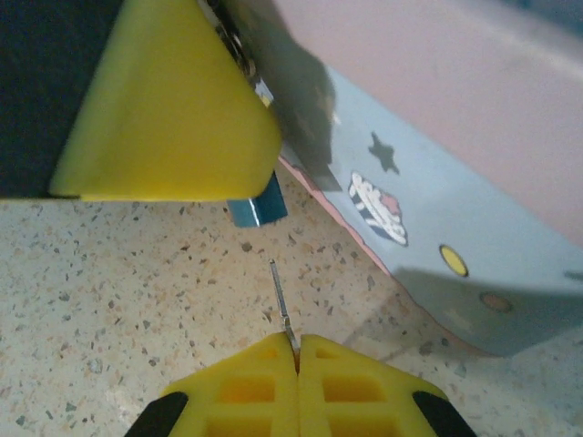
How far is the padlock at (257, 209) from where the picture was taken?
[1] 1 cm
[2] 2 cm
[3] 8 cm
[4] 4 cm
[3]
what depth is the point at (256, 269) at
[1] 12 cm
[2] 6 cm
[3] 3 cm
[1]
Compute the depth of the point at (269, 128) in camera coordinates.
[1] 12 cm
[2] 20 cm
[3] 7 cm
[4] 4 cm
[3]
